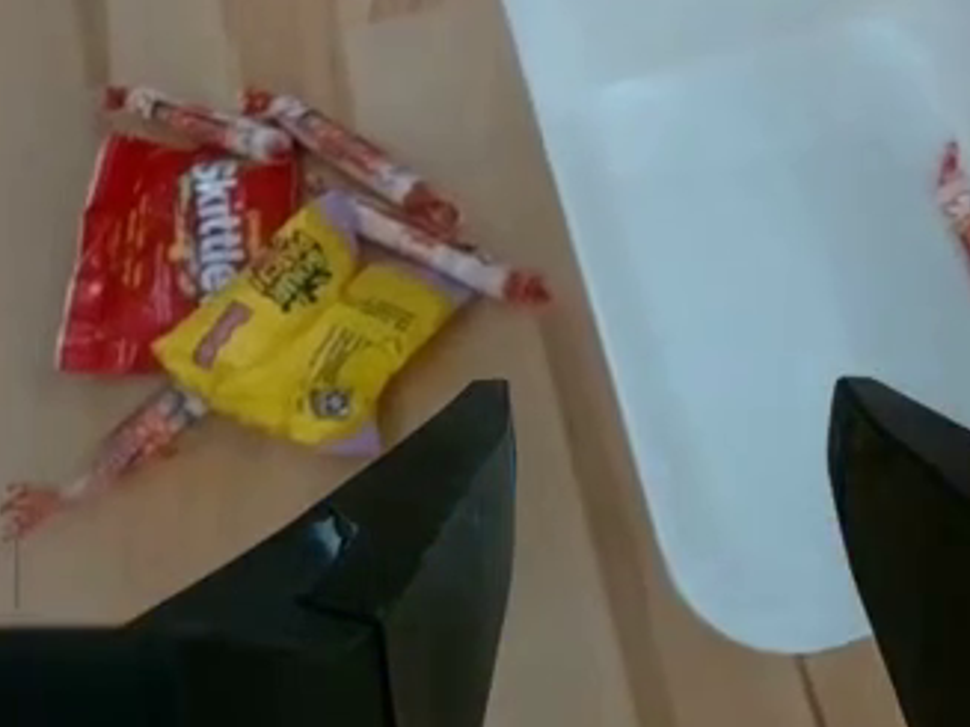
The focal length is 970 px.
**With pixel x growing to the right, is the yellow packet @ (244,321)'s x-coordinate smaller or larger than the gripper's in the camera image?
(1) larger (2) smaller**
2

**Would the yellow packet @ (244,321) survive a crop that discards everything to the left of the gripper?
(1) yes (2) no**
2

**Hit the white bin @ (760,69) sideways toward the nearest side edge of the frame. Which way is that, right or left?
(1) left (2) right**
2

